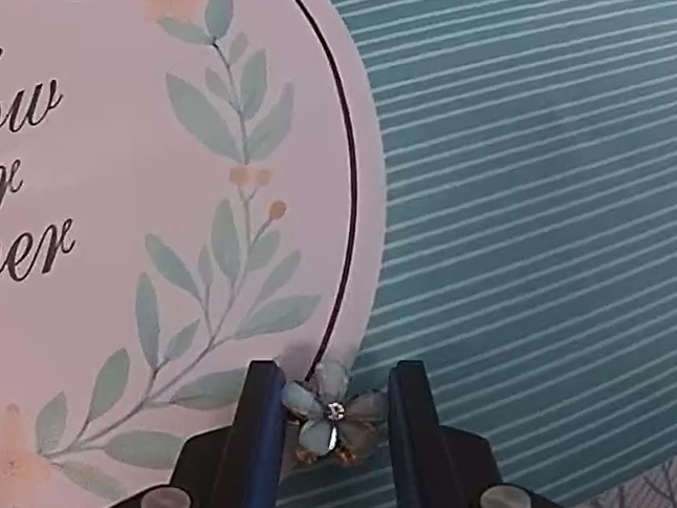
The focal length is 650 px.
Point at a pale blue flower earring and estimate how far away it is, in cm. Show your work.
Pixel: (341, 426)
Endpoints: (333, 361), (335, 459)
Size in pixels = √((335 - 333)² + (459 - 361)²) = 98 px
Real size ≈ 2.1 cm
Depth = focal length × real size / size in pixels = 650 × 2.1 / 98 = 13.9 cm
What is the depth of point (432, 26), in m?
0.159
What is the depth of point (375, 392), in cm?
13.2
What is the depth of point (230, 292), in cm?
13.9
